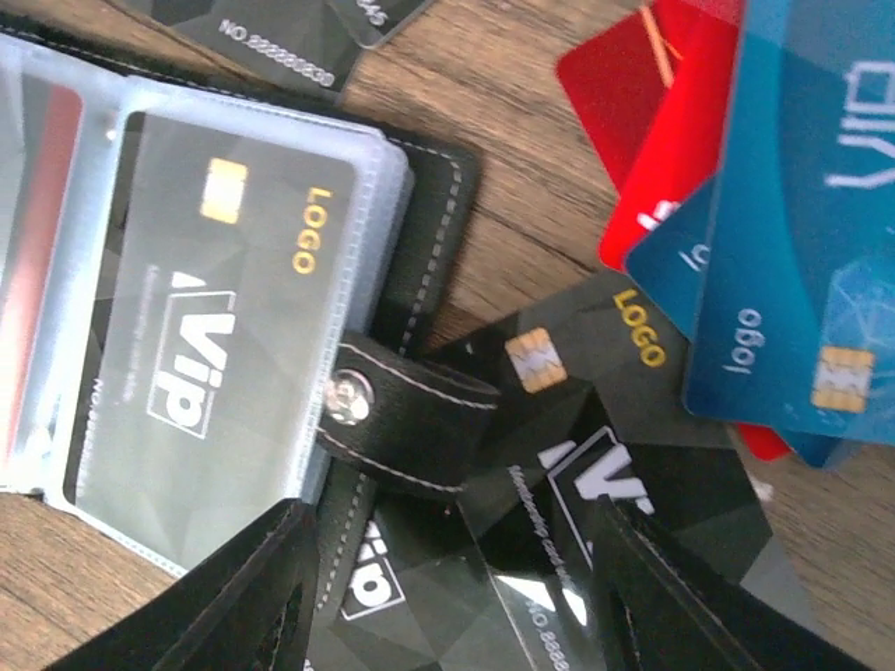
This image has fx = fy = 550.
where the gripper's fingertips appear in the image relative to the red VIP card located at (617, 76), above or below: Below.
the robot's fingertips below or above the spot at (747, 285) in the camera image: Below.
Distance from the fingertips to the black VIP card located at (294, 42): 10.0 cm.
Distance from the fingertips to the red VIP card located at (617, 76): 8.8 cm.
